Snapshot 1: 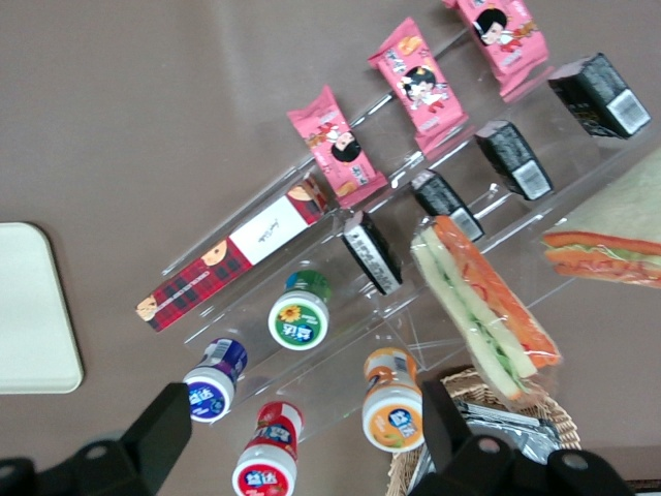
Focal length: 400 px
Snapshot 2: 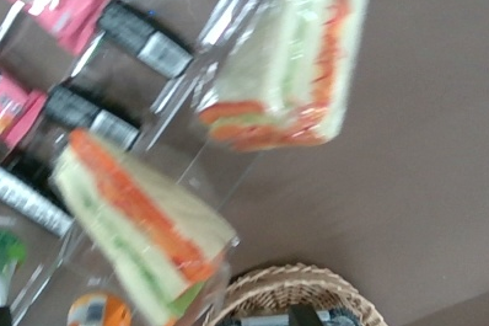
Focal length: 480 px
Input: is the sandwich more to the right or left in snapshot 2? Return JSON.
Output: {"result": "left"}
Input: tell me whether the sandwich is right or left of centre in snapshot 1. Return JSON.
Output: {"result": "right"}
